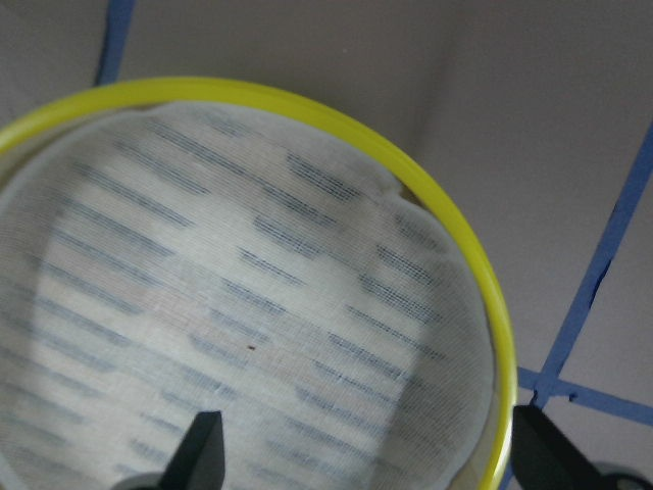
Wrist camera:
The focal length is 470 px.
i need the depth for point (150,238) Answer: Approximately 185 millimetres.
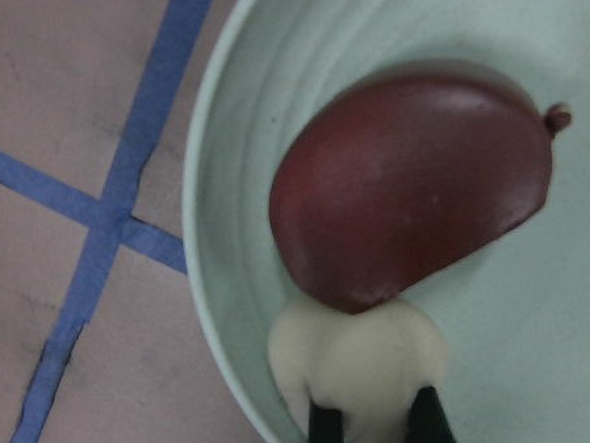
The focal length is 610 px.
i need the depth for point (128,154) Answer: Approximately 172 millimetres.
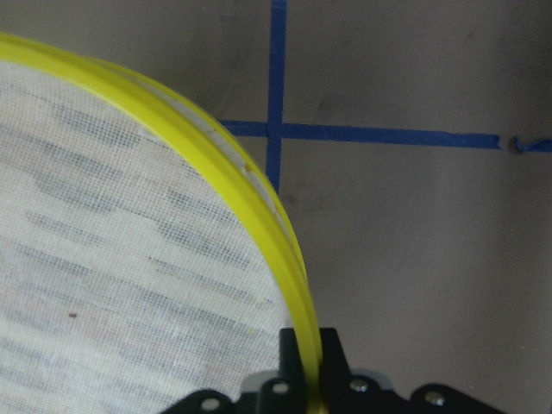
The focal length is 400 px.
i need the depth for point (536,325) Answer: Approximately 301 millimetres.
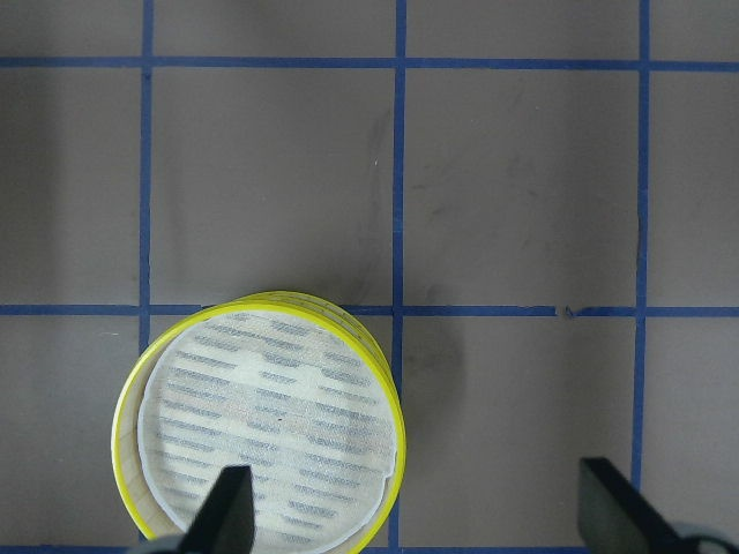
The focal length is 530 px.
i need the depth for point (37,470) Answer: Approximately 519 millimetres.
